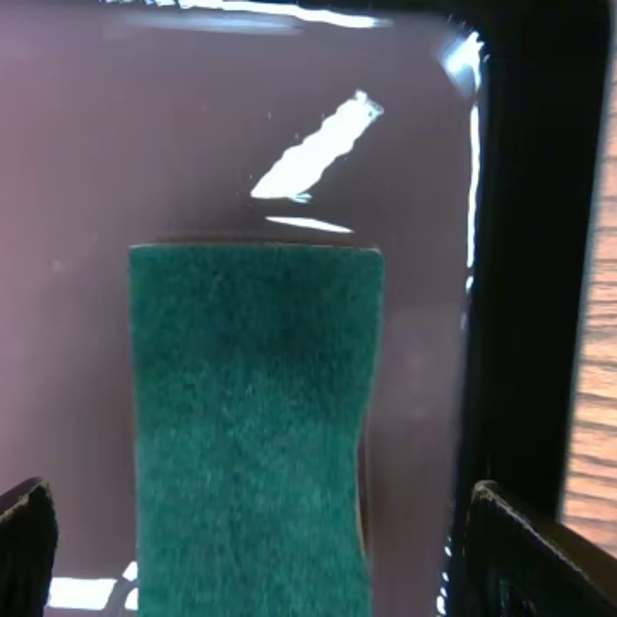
In the gripper's forward direction, the gap from the tips to the sponge near (x=254, y=314) measures 36 mm.
Pointing the TCP at the sponge near (x=254, y=314) means moving it in the image up.
Laterally, the sponge near (x=254, y=314) lies away from the gripper tips by 1 mm left.
